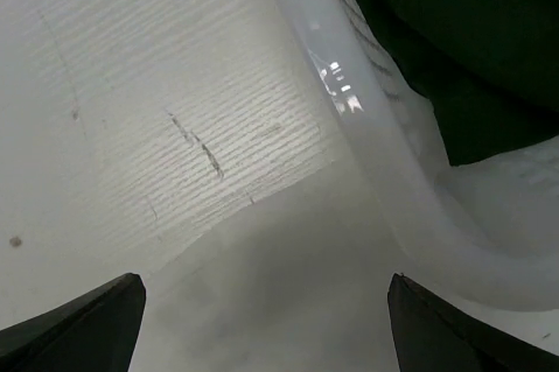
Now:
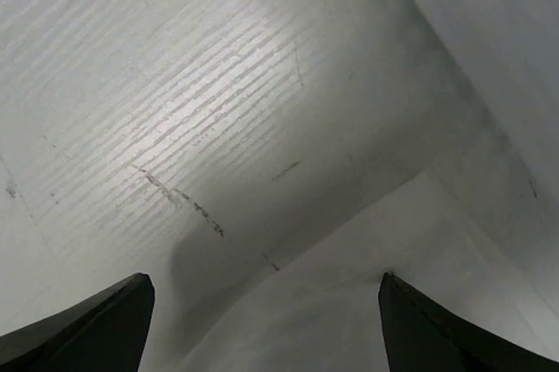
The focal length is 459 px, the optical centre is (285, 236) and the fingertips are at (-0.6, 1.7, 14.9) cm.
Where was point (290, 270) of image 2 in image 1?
[264, 206]
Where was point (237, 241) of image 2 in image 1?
[229, 179]
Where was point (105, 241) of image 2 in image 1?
[133, 162]
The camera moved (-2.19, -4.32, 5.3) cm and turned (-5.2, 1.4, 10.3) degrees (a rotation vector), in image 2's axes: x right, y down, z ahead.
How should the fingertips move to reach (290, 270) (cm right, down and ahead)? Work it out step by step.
Same point in image 1: (264, 206)
Lens distortion: small
Without the rotation = (264, 206) rotated by (5.2, -1.4, -10.3) degrees = (244, 169)
Parallax in y = 169 − 270 = -101 px
Pixels from centre = 169 − 236 = -67 px
Depth = (focal length × move down − pixels from centre × move ahead) ÷ parallax = (459 × (-4.32) − (-67) × 5.3) ÷ (-101) = (-1982.88 − (-355.1)) ÷ (-101) = -1627.78 ÷ (-101) = 16.1 cm
Right of the camera = (x − centre x) × depth ÷ focal length = (290 − 285) × 16.1 ÷ 459 = 0.2 cm
Down from the camera = (y − centre y) × depth ÷ focal length = (270 − 236) × 16.1 ÷ 459 = 1.2 cm
Offset = (right, down, depth) − fingertips = (0.2, 1.2, 16.1) − (-0.6, 1.7, 14.9) = (0.8, -0.5, 1.2) cm
Is that point where the fingertips would close? maybe
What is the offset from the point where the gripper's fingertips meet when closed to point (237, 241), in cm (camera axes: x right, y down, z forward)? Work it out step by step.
Same point in image 1: (229, 179)
Lens distortion: small
Without the rotation = (229, 179) rotated by (5.2, -1.4, -10.3) degrees = (203, 148)
Parallax in y = 148 − 241 = -93 px
Pixels from centre = 148 − 236 = -88 px
Depth = (focal length × move down − pixels from centre × move ahead) ÷ parallax = (459 × (-4.32) − (-88) × 5.3) ÷ (-93) = (-1982.88 − (-466.4)) ÷ (-93) = -1516.48 ÷ (-93) = 16.3 cm
Right of the camera = (x − centre x) × depth ÷ focal length = (237 − 285) × 16.3 ÷ 459 = -1.7 cm
Down from the camera = (y − centre y) × depth ÷ focal length = (241 − 236) × 16.3 ÷ 459 = 0.2 cm
Offset = (right, down, depth) − fingertips = (-1.7, 0.2, 16.3) − (-0.6, 1.7, 14.9) = (-1.1, -1.5, 1.4) cm
Is that point where the fingertips would close? no
